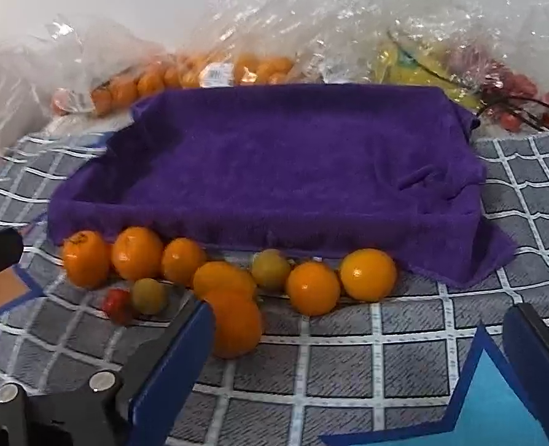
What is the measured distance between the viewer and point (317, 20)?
1.375 ft

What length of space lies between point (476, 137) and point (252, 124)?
0.780 ft

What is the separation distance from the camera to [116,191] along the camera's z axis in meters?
0.34

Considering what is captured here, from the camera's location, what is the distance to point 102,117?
0.50 meters

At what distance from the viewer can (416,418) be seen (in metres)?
0.17

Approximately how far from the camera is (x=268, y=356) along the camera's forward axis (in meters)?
0.21

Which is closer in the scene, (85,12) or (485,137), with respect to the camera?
(485,137)

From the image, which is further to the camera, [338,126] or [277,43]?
[277,43]

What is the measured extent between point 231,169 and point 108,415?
29.3cm

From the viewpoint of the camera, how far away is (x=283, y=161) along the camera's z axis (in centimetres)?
34.5

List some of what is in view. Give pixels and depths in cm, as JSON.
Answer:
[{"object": "small red tomato", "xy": [116, 303], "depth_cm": 23.6}, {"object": "purple towel", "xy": [278, 158], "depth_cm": 35.0}]

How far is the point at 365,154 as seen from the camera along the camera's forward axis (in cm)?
33.3

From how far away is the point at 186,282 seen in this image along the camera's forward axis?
25.0 cm

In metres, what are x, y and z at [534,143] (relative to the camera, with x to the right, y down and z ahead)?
(0.253, -0.078, 0.303)

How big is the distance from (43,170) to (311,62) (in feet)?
1.16

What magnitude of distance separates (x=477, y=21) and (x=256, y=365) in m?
0.38

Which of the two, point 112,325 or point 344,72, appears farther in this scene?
point 344,72

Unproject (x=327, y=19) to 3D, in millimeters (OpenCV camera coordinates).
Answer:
(56, -249, 413)
